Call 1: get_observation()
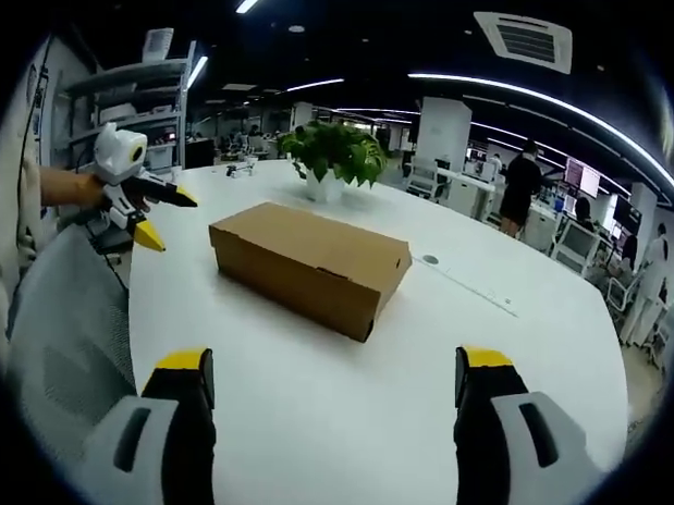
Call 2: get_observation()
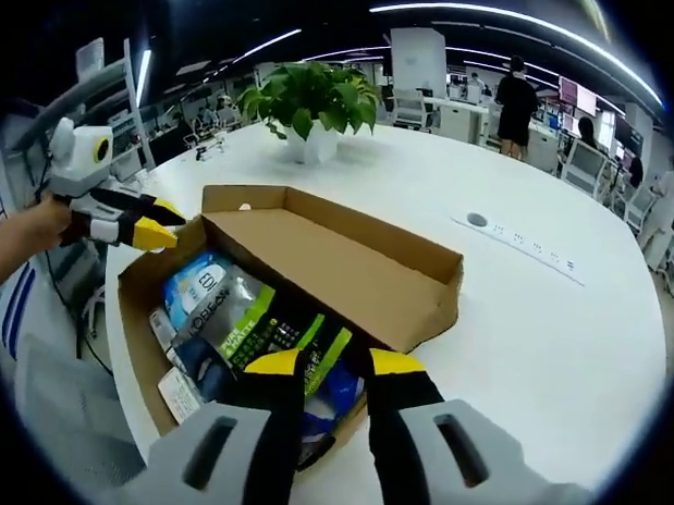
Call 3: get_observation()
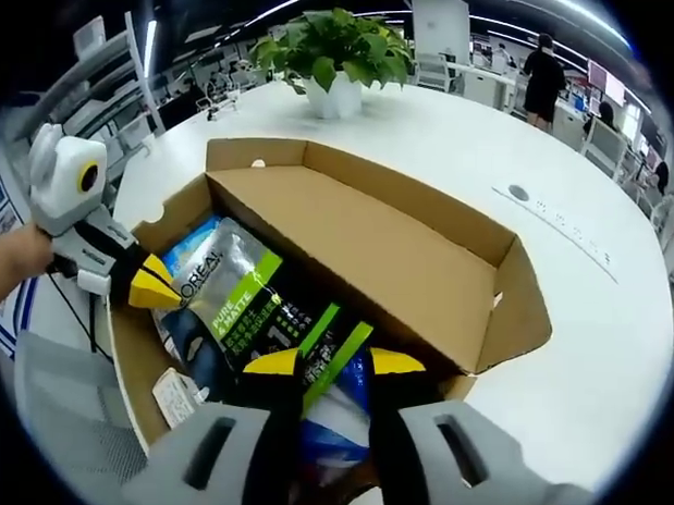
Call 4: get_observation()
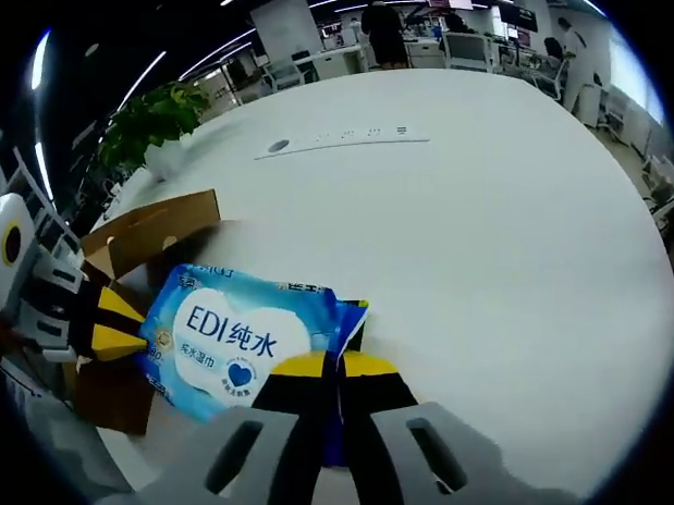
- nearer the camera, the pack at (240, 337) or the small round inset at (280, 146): the pack
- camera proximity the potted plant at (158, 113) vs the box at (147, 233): the box
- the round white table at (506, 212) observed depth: 0.170 meters
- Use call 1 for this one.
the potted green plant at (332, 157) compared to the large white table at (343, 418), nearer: the large white table
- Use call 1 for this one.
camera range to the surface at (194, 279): 0.352 meters
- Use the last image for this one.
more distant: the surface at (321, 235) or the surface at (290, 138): the surface at (290, 138)
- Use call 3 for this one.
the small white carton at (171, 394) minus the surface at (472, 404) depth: -0.030 meters
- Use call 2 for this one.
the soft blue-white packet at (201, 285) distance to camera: 0.243 meters
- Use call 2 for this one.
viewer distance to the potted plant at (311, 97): 0.452 meters
